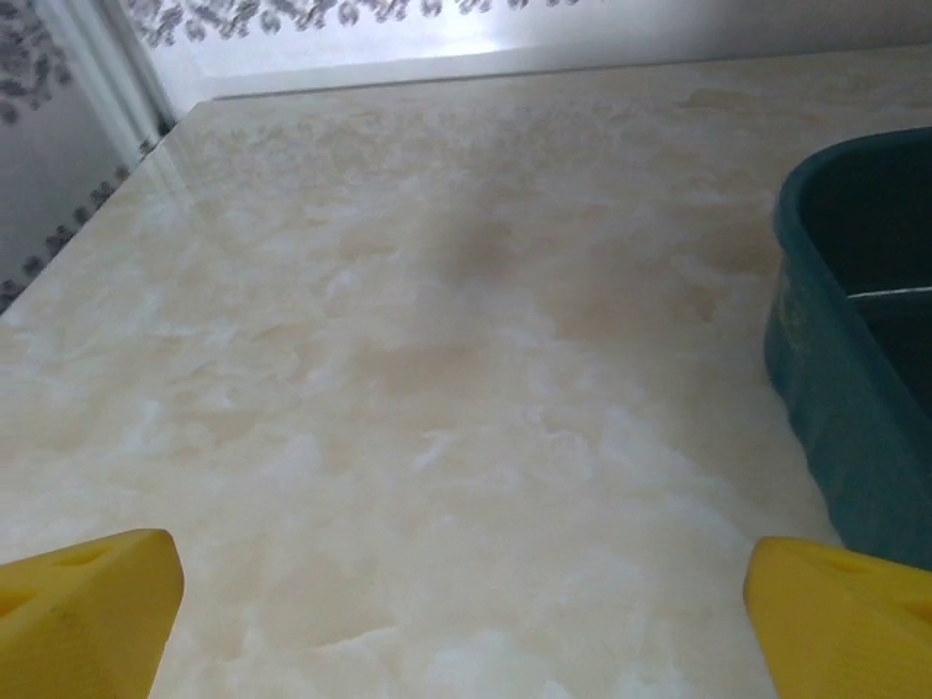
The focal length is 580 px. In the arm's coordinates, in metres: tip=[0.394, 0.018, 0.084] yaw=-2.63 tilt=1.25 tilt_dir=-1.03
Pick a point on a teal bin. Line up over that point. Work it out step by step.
Teal bin: at (849, 328)
Going straight down, the gripper lands at: (484, 689)
Error right in the picture ≈ 0.086 m
Error up in the picture ≈ 0.051 m
Picture right, in the arm's axes = (cos(yaw), sin(yaw)) = (cos(-2.63), sin(-2.63)) = (-0.872, -0.490)
Picture up, in the arm's axes = (-sin(yaw), cos(yaw)) = (0.490, -0.872)
Move = error right · picture right + error up · picture up = 0.086 · (-0.872, -0.490) + 0.051 · (0.490, -0.872) = (-0.050, -0.087) m
Target = tip + move = (0.394, 0.018) + (-0.050, -0.087) = (0.344, -0.069) m
Length of the move = √((-0.050)² + (-0.087)²) = 0.100 m
Already lined up (within 0.02 m)? 0.100 ≥ 0.02, so no
